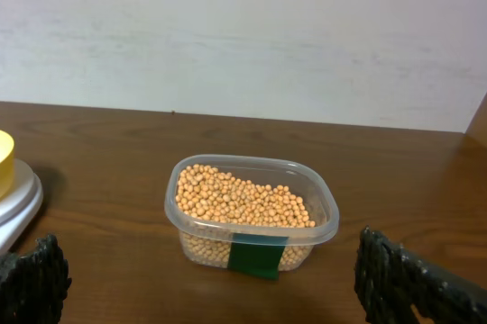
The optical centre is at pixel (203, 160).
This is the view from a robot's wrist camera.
Input: With x forward, y left, z up as the camera axes, give the position of the green label relative to the gripper's fingertips in centimetres.
Output: [17.1, -4.6, -5.4]
